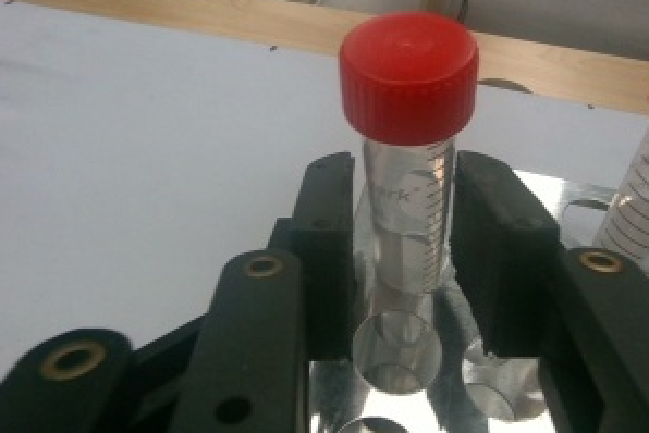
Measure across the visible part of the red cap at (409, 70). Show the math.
True size ≈ 1.9 cm
Edge pixels: (409, 14), (409, 144)
Size in the image = 144 − 14 = 130 px
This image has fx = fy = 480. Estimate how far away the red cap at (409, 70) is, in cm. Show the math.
Depth = focal length × true size / size in the image = 480 × 1.9 / 130 = 7.0 cm
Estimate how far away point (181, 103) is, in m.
0.267
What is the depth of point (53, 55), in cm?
29.2
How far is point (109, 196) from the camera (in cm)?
21.9
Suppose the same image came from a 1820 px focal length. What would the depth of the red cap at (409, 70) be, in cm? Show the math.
Depth = focal length × true size / size in the image = 1820 × 1.9 / 130 = 26.6 cm
